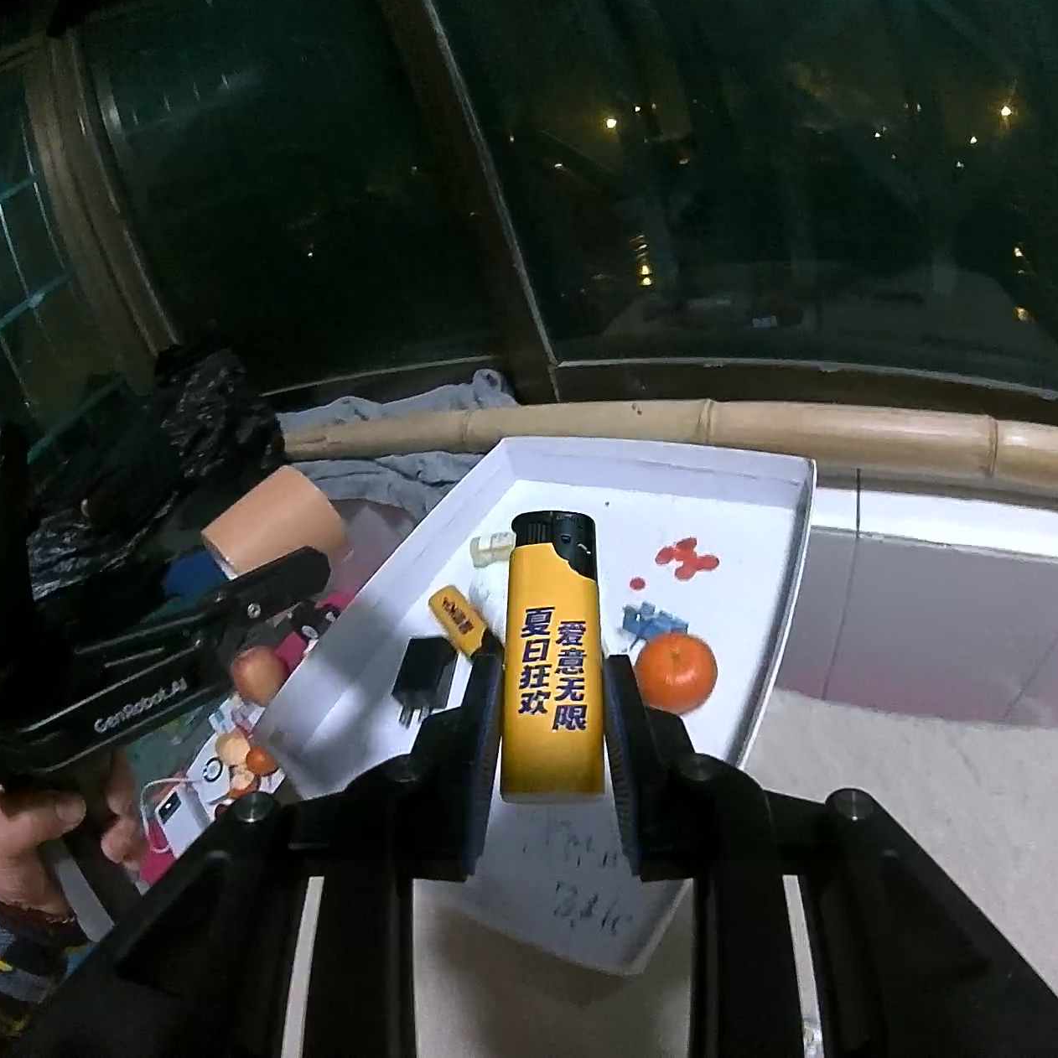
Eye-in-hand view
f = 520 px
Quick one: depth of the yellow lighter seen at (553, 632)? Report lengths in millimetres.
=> 117 mm.
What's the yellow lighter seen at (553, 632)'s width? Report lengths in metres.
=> 0.02 m.
